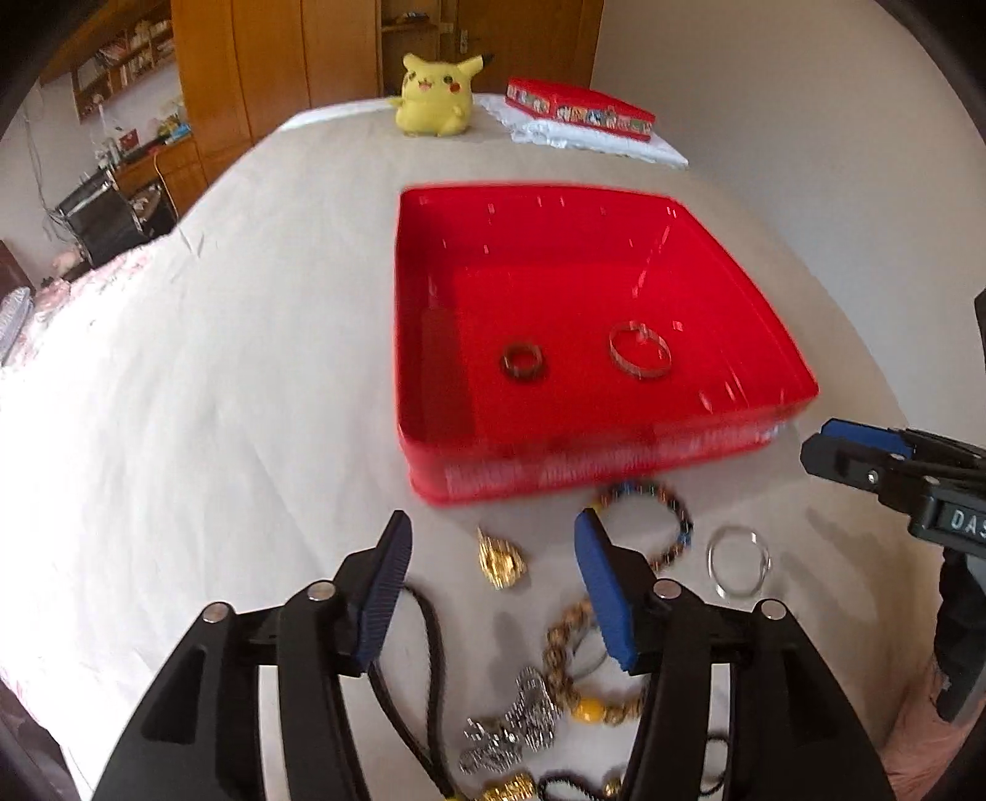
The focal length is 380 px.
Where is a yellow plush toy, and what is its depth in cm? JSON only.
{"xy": [432, 104], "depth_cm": 43.5}
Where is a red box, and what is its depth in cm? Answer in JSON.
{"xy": [549, 268], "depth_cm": 30.4}
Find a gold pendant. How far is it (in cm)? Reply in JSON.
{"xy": [501, 560], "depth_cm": 17.9}
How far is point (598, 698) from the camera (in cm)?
14.2
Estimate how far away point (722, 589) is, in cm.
17.3
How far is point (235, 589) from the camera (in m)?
0.156
